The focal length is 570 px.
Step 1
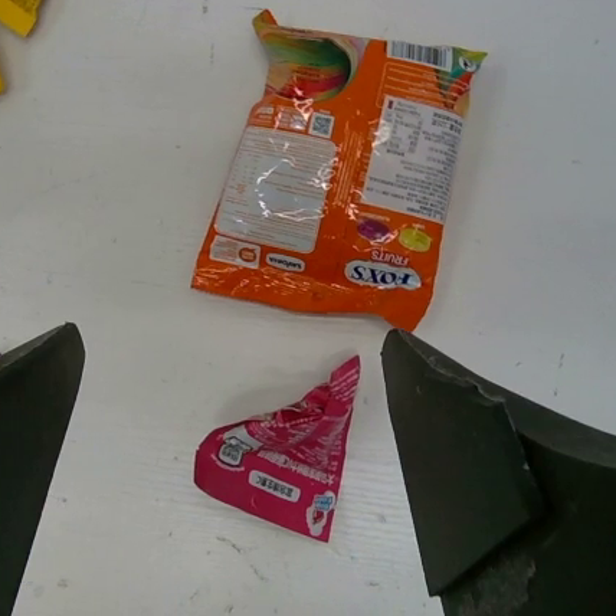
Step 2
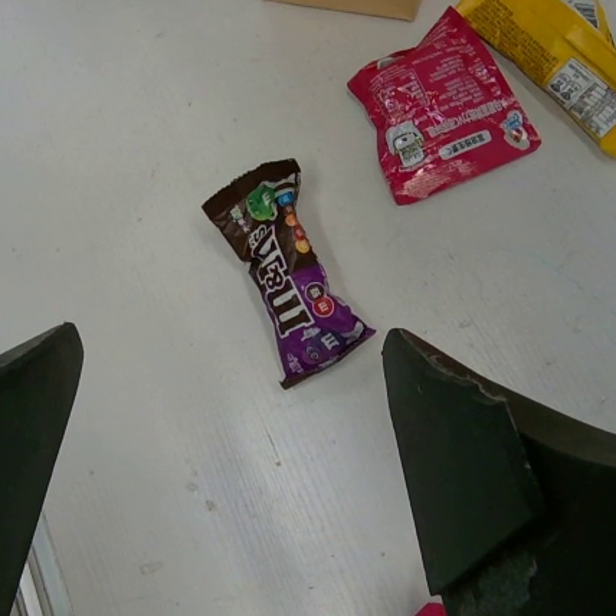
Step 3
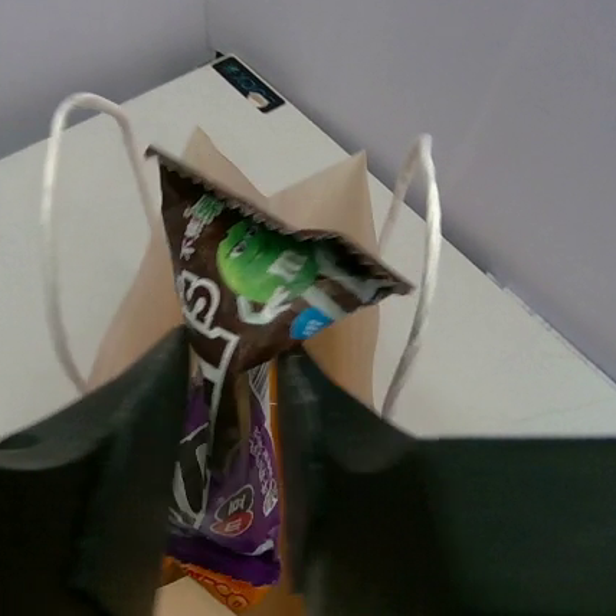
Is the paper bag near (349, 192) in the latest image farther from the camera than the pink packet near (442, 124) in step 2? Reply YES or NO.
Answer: NO
